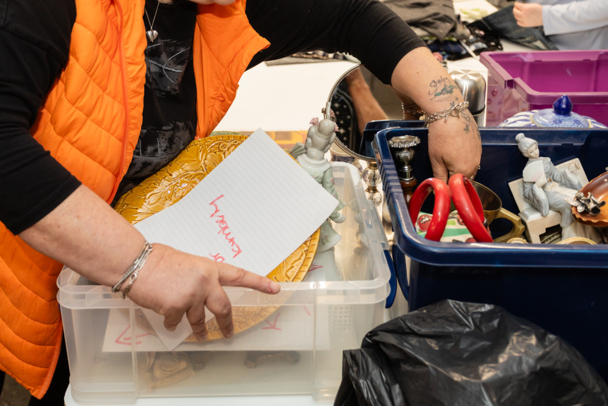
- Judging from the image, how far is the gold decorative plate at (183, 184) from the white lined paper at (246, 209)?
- About 125 millimeters apart.
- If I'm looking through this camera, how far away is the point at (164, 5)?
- It's about 925 millimeters away.
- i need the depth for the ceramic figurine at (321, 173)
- Roughly 906 millimeters.
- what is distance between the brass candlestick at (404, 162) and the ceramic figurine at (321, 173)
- About 128 millimeters, straight-line.
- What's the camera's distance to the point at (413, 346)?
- Roughly 717 millimeters.
